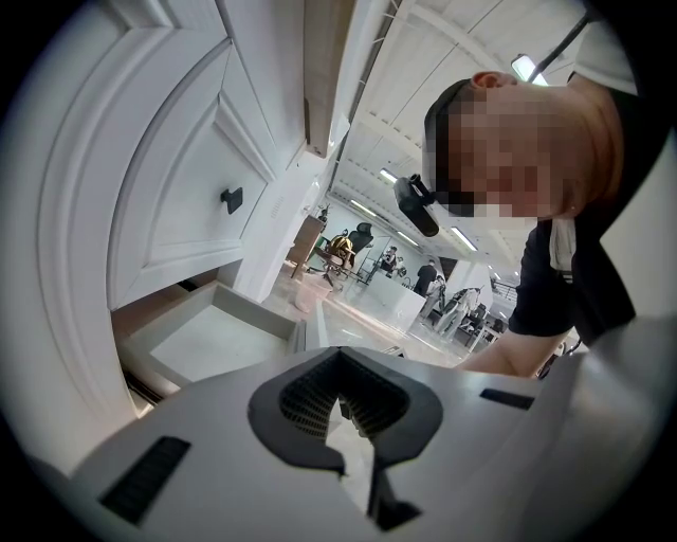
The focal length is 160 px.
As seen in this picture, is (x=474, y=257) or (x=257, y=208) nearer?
(x=257, y=208)

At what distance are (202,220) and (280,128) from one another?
0.173 meters

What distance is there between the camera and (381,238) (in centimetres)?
527.5

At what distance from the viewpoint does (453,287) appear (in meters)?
5.517

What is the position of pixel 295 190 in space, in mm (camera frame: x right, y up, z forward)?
(-227, 416, 752)

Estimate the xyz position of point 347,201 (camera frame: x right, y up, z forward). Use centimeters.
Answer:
(27.3, 252.7, 553.0)

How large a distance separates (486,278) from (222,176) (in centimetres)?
727.1

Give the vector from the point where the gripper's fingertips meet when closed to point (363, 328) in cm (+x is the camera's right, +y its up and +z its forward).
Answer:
(23.4, -54.4, 148.1)

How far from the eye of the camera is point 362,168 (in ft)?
13.234

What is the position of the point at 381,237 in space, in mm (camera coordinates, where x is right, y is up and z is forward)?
(1406, 1140, 5278)

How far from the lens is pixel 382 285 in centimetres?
412.7

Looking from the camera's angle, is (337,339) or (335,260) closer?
(337,339)

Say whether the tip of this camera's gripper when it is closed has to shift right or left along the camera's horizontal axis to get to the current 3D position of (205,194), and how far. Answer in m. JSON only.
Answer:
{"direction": "left", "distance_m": 0.152}

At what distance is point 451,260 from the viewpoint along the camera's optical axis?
5.916 metres

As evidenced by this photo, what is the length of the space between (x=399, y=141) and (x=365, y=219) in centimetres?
339.2

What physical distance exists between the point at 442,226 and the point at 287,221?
18.150 ft

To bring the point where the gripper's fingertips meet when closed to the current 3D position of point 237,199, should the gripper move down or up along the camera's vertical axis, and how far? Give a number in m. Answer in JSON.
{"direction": "up", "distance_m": 0.146}

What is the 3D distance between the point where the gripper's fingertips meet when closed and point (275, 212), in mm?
813

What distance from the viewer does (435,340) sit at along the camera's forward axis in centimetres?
276.9

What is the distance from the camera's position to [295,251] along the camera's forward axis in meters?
1.752

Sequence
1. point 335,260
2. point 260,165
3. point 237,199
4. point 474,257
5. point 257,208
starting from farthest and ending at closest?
point 474,257 > point 335,260 > point 257,208 > point 260,165 > point 237,199

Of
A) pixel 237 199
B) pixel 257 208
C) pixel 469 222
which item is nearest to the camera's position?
pixel 237 199

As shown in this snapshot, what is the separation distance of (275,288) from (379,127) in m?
3.092

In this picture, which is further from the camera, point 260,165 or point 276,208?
point 276,208

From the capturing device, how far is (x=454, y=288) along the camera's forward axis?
546.7 cm

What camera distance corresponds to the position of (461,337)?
4.291 metres

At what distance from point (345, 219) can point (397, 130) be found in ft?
11.681
